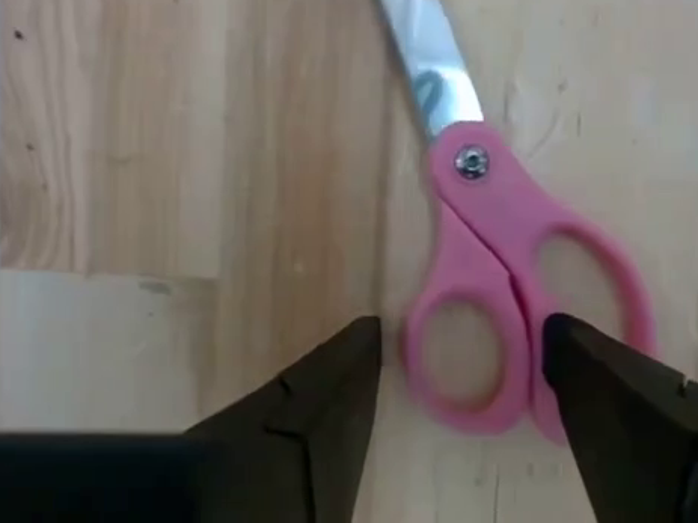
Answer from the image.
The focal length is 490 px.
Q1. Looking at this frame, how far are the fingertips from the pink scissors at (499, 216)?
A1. 3.0 centimetres

